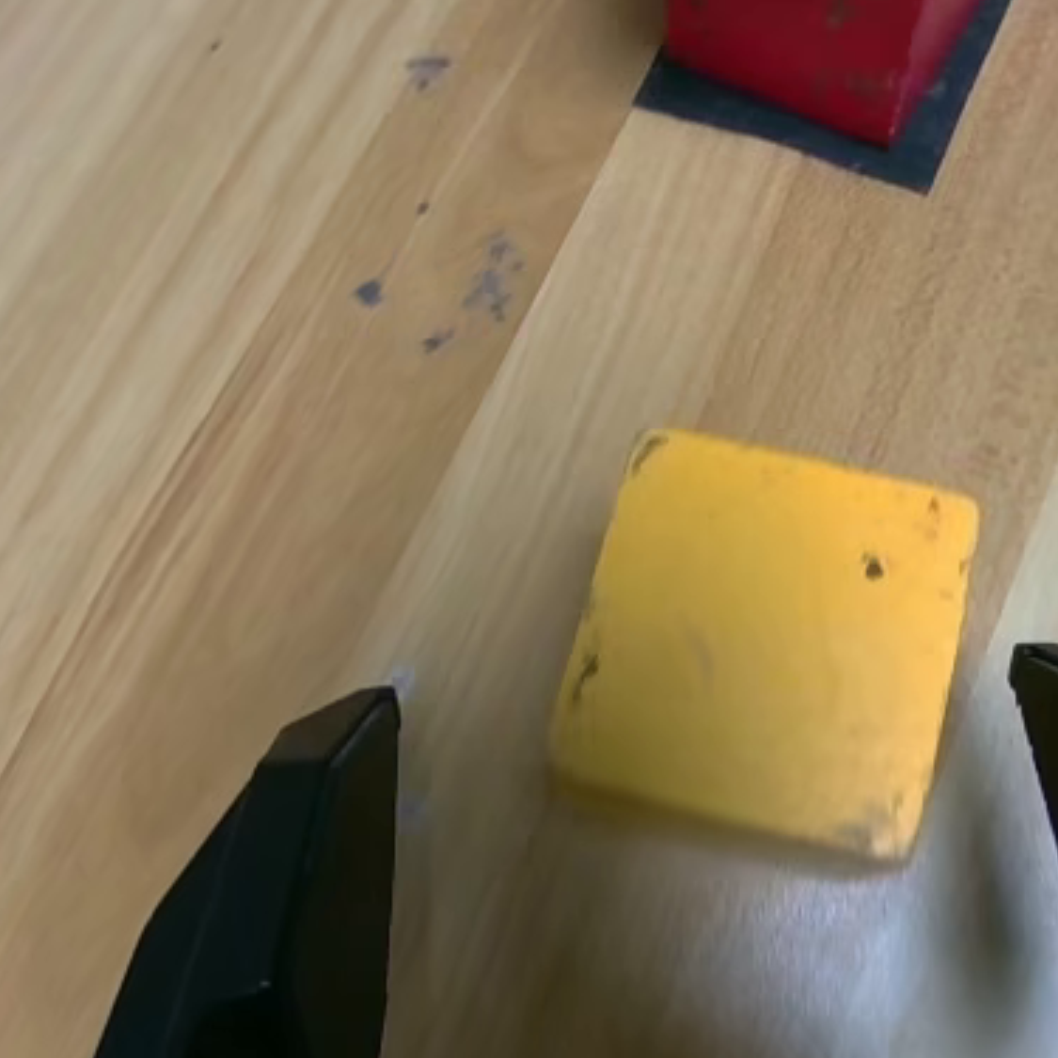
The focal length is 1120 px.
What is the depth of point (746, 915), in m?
0.143
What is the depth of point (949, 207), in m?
0.168
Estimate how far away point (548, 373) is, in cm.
16.6
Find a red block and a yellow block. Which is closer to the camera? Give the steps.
Red block: pixel (844, 49), depth ~ 16.0 cm
Yellow block: pixel (763, 653), depth ~ 12.0 cm
Compare the depths: 12.0 < 16.0
Closer to the camera: yellow block
